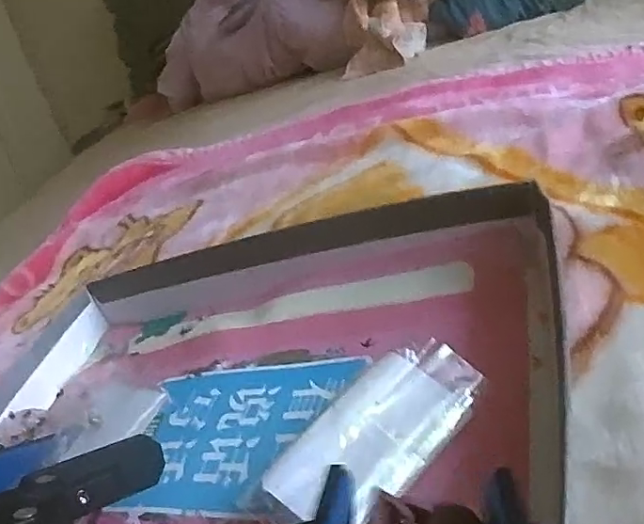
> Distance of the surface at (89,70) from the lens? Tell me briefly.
The distance from the camera to the surface at (89,70) is 259.2 cm.
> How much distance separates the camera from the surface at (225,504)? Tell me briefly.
The camera is separated from the surface at (225,504) by 20.5 cm.
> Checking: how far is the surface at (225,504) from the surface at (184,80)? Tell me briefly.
The 3D distance between the surface at (225,504) and the surface at (184,80) comes to 154.5 cm.
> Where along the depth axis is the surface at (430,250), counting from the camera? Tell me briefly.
In this image, the depth of the surface at (430,250) is roughly 29.5 cm.
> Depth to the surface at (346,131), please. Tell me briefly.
The estimated depth of the surface at (346,131) from the camera is 59.3 cm.
